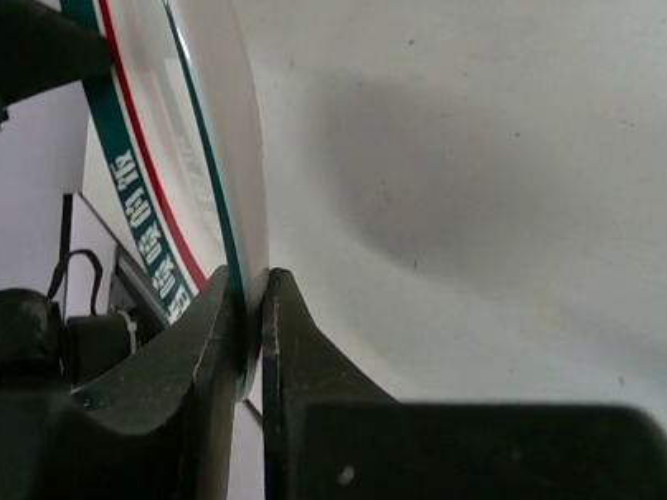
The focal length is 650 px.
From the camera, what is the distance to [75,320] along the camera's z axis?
52.8 cm

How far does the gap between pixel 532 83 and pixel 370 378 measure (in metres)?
0.166

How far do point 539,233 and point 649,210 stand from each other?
0.127 feet

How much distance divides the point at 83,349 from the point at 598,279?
1.404 ft

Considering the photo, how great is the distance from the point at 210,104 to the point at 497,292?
14.8 centimetres

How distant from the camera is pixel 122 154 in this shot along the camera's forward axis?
0.847 feet

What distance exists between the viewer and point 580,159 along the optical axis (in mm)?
208

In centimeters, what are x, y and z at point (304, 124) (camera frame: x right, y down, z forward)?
(-1.6, -6.7, 34.3)

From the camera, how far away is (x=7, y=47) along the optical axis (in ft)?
0.833

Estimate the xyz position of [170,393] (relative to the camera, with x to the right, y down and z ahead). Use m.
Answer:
(-0.020, 0.017, 0.078)

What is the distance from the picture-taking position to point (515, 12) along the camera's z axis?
22.6cm

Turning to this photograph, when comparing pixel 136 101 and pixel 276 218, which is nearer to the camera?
pixel 136 101

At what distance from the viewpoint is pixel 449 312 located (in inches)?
10.18

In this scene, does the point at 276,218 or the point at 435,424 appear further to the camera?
the point at 276,218

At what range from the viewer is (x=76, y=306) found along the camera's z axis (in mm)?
798

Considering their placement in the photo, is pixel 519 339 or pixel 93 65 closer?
pixel 519 339

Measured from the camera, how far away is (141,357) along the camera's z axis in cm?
9.1
